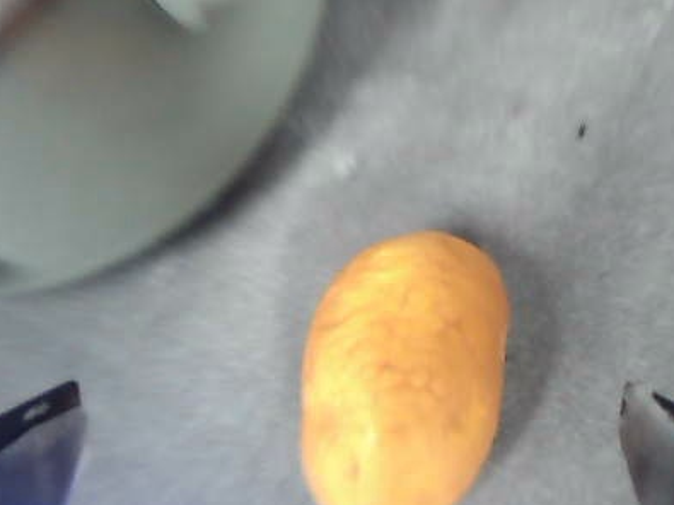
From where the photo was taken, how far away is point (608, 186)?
26.4 centimetres

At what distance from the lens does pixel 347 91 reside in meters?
0.299

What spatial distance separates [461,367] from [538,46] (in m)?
0.139

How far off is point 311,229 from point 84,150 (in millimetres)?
98

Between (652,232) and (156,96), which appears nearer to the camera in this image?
(156,96)

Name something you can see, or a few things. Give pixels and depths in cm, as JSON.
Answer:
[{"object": "potato", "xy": [403, 381], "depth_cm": 19.7}]

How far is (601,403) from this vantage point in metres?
0.248

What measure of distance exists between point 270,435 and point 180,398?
0.038 m

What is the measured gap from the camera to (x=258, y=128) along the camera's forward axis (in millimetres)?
267

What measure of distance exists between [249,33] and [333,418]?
0.388ft

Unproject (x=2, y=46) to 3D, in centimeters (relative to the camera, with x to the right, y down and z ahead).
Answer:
(-7.5, -4.6, 17.6)

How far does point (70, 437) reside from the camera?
0.339ft

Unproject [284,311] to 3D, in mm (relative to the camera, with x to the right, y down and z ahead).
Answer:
(-19, 22, 284)

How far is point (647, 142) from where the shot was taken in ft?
0.867

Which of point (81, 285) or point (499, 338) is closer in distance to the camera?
point (499, 338)

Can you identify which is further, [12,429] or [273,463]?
[273,463]

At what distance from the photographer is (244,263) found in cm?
29.3

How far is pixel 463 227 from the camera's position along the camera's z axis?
274 millimetres
